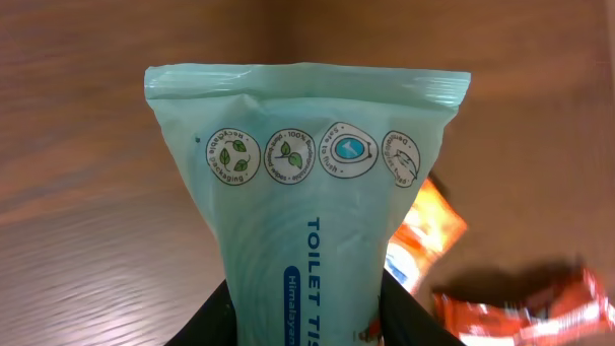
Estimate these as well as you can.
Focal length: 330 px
**Question:** camera to the point at (27, 291) distance pls
**Answer:** It's 187 millimeters away.

**Question:** In this picture, how far from the camera is the point at (382, 207)?
**Answer:** Approximately 80 millimeters.

**Question:** Report the depth value at the point at (44, 253).
**Answer:** Somewhere near 188 millimeters.

**Question:** Camera-to-point at (534, 256) range?
**Answer:** Roughly 288 millimeters.

